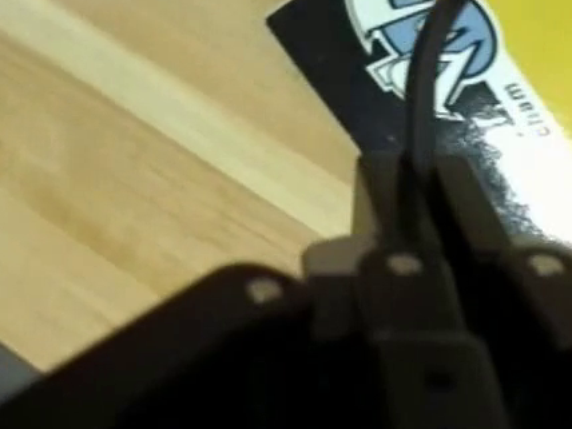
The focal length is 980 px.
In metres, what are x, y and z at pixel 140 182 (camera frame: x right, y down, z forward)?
(-0.060, -0.013, 0.399)

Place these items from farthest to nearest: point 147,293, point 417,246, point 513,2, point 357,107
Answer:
point 147,293 > point 357,107 > point 513,2 > point 417,246

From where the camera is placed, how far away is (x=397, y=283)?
12.4cm

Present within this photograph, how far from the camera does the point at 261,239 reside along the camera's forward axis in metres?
0.390

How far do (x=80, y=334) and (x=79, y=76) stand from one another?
0.141 metres

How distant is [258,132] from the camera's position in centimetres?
36.1

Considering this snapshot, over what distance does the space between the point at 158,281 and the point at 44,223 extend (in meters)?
0.059

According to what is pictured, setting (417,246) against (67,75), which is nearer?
(417,246)

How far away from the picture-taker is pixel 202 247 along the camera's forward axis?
1.327 feet

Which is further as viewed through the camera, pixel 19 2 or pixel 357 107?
pixel 19 2

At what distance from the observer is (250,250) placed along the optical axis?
394mm

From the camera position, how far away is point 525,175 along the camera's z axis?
31.0cm

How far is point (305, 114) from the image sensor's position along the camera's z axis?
34.8 centimetres

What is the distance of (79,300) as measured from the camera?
454mm

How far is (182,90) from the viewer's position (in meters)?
0.364

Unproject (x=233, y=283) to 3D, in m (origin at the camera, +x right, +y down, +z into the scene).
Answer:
(-0.006, 0.008, 0.120)

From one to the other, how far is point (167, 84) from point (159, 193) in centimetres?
5.2

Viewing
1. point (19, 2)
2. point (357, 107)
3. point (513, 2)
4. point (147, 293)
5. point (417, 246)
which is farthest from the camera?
point (147, 293)

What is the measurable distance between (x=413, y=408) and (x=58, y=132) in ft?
1.085

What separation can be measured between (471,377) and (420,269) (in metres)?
0.030

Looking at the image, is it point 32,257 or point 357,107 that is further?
point 32,257

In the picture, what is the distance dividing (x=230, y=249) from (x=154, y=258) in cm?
4.0

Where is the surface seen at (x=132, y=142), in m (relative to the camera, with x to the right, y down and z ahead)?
(-0.061, -0.029, 0.388)
